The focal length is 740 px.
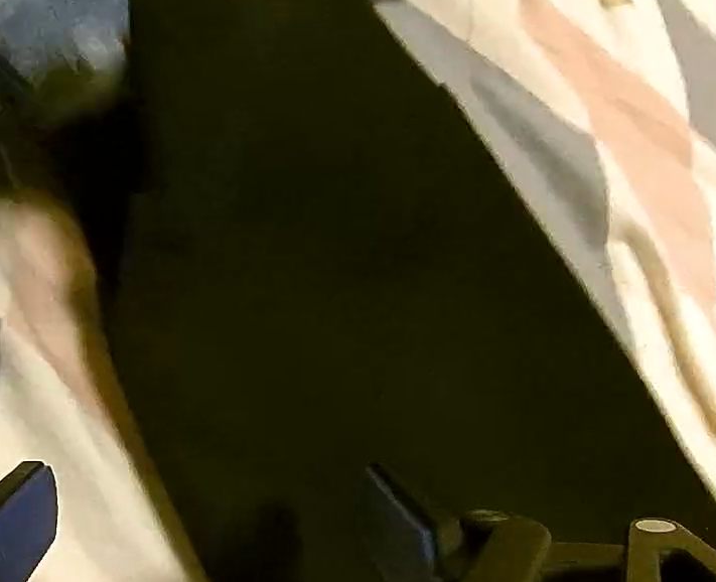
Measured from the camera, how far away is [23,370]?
0.184 meters

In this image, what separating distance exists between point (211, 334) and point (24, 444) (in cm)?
5.7

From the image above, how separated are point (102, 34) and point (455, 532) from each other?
19.5 cm

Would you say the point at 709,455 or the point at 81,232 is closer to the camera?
the point at 81,232

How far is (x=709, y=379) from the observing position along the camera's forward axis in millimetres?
319

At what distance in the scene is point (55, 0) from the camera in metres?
0.227

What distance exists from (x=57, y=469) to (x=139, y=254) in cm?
6.3

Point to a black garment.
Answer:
[310, 281]

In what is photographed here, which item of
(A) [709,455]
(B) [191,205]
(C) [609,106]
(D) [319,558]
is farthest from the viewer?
(C) [609,106]

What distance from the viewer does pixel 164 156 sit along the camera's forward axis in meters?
0.203

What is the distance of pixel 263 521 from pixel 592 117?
27.4 cm

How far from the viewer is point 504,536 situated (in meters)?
0.092

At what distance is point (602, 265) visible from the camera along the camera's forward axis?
306 millimetres

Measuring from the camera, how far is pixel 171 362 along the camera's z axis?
0.637 feet

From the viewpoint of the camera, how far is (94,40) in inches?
8.78

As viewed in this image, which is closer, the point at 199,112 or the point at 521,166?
the point at 199,112

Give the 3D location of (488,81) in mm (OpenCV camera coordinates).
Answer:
(61, -92, 324)

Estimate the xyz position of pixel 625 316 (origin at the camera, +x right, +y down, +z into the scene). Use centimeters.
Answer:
(11.2, 1.0, 30.0)
